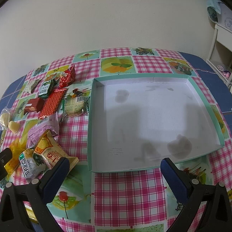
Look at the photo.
Prompt: What's the camera depth reading for the shallow teal-rimmed tray at (92, 125)? No need to be exact. Tell me briefly.
Response: Roughly 0.23 m.

Prompt: The point at (194, 113) — depth? No need to be exact. Tell me briefly.
Response: About 0.23 m from the camera.

Prompt: Distance from camera: which is greater, the point at (52, 51) or the point at (110, 202)? Tell me briefly.
Response: It would be the point at (52, 51).

Prompt: Would you say the point at (199, 111) sits under 0.4 m away from the camera?
Response: Yep

Prompt: the camera and the point at (108, 62) less than 0.9 m apart?
Response: Yep

Prompt: What's the depth to the point at (74, 88)? No need to be exact. Tell me briefly.
Response: Maybe 0.32 m.

Prompt: Work out how far the point at (135, 90) is from the camera's viewpoint. No need to be exact. Tell me briefly.
Response: I'd say 0.28 m.

Prompt: I'd like to know the distance between the shallow teal-rimmed tray at (92, 125) and the point at (135, 90). No need to be exact. Tell me briefly.
Response: It comes to 0.14 m.

